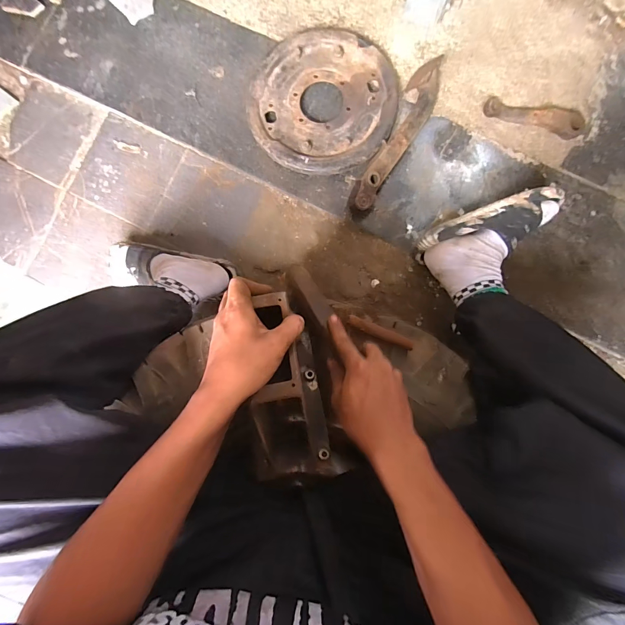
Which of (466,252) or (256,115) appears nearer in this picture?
(466,252)

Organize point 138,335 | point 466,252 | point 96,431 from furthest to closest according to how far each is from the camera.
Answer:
point 466,252
point 138,335
point 96,431

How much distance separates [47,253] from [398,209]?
2.408ft

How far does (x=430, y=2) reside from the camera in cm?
62.0

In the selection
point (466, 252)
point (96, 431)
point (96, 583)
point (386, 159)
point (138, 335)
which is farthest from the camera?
point (386, 159)

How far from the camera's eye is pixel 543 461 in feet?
1.219

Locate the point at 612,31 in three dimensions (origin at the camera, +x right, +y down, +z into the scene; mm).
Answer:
(586, -549, 667)

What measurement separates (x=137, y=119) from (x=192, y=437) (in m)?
0.703

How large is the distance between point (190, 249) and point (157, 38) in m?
0.440

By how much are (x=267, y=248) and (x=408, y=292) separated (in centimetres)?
30.1

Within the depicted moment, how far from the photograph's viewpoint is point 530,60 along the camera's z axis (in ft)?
2.216

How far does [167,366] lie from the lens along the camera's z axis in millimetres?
518

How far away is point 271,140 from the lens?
66.7 cm

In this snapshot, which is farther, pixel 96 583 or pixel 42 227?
pixel 42 227

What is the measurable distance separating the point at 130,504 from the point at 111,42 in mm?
870

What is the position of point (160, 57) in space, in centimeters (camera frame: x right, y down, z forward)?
(-31.3, -52.5, 70.3)

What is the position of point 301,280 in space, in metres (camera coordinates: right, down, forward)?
(-0.016, -0.045, 0.486)

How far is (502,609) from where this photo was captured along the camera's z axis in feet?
0.924

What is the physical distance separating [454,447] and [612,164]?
2.134ft

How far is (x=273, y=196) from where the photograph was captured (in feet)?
2.293

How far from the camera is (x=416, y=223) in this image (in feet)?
2.254

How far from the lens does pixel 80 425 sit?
14.42 inches

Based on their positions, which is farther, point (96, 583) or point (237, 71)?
point (237, 71)
